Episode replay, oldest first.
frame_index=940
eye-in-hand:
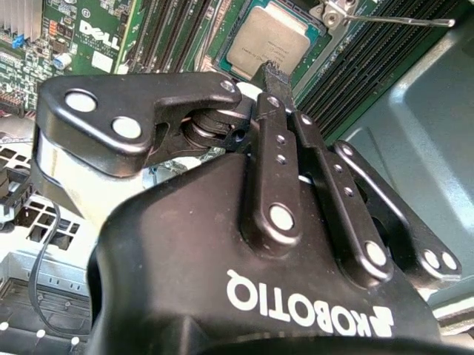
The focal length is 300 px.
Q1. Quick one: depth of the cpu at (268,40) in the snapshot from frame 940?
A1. Looks like 7.2 in.

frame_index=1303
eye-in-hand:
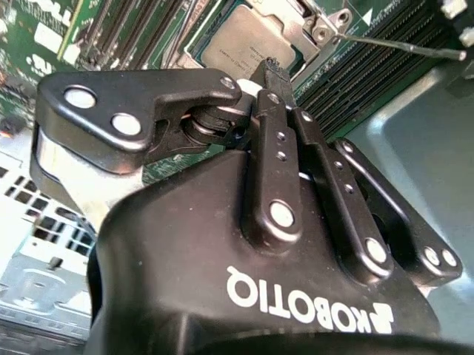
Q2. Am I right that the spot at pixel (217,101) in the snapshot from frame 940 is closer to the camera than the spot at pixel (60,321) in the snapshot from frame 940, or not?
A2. Yes

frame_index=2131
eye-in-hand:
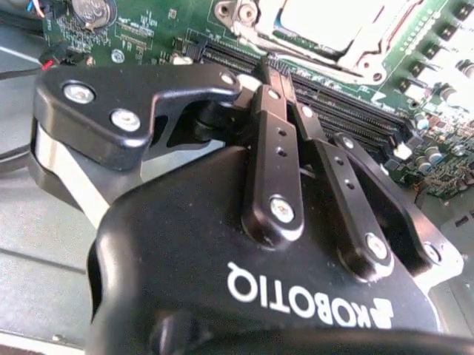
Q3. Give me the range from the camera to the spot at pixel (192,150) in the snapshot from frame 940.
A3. Roughly 4.2 in from the viewpoint.

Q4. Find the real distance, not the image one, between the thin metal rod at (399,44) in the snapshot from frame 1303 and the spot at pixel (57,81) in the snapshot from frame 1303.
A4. I'd say 5.0 in.

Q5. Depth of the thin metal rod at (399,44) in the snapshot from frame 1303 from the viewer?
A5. Maybe 4.8 in.

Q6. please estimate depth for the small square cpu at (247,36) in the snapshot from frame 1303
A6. The camera is 6.2 in from the small square cpu at (247,36) in the snapshot from frame 1303.

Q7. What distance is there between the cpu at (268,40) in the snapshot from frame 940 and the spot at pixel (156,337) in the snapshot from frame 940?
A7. roughly 7.0 in

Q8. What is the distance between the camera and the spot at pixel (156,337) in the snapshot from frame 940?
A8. That's 1.7 in.

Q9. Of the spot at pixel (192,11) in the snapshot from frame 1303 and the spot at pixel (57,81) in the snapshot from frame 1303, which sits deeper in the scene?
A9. The more distant is the spot at pixel (192,11) in the snapshot from frame 1303.

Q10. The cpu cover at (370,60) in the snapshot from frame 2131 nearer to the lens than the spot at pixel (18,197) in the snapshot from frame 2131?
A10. No

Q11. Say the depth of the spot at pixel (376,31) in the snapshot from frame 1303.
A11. About 6.3 in.

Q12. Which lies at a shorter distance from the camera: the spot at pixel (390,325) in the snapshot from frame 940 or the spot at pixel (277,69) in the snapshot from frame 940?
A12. The spot at pixel (390,325) in the snapshot from frame 940 is in front.

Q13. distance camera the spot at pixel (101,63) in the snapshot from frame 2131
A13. The spot at pixel (101,63) in the snapshot from frame 2131 sits about 7.1 in away.

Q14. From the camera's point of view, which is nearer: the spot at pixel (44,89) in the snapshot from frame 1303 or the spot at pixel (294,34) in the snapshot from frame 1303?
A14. The spot at pixel (44,89) in the snapshot from frame 1303, by the look of it.

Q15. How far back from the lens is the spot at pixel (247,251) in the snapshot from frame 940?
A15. Depth: 2.4 in.

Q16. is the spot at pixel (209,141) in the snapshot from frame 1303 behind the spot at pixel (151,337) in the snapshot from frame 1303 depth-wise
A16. Yes

